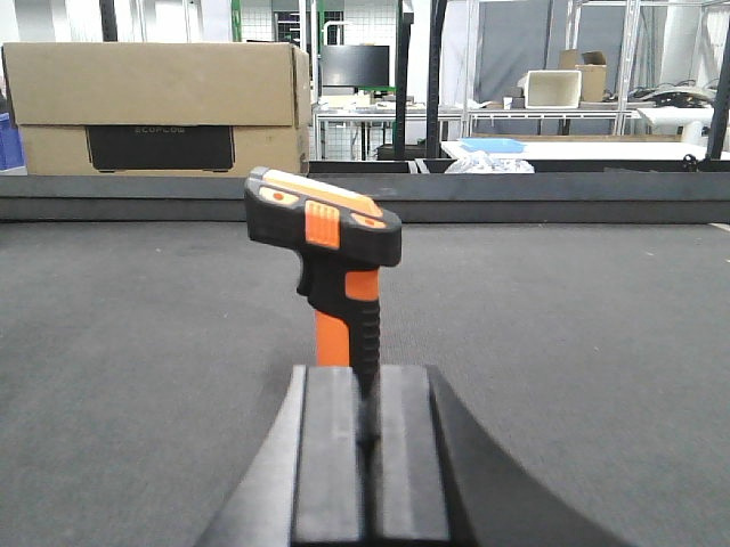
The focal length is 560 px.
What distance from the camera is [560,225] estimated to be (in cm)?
95.8

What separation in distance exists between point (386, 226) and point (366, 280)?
0.04 metres

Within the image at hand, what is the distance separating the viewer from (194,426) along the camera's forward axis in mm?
412

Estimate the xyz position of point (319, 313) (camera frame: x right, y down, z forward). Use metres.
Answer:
(-0.030, 0.038, 0.373)

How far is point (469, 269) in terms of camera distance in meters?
0.74

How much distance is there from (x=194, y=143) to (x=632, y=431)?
814 millimetres

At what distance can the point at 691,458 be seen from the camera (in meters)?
0.38

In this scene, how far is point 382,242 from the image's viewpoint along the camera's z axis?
340 mm

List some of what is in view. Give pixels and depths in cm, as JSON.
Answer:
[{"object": "scanner gun", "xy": [331, 241], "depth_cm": 33.9}]

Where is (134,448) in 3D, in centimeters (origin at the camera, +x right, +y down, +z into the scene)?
(-15.7, 13.0, 38.7)

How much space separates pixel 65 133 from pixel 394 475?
1.05m

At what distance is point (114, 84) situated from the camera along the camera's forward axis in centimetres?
93.5

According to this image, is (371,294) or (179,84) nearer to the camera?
(371,294)

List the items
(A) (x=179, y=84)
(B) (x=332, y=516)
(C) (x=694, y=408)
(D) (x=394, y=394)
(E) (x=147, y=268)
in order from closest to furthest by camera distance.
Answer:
(B) (x=332, y=516), (D) (x=394, y=394), (C) (x=694, y=408), (E) (x=147, y=268), (A) (x=179, y=84)

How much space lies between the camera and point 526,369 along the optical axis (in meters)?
0.49

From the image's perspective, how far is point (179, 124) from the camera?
960 mm

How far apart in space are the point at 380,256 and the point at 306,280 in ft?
0.19
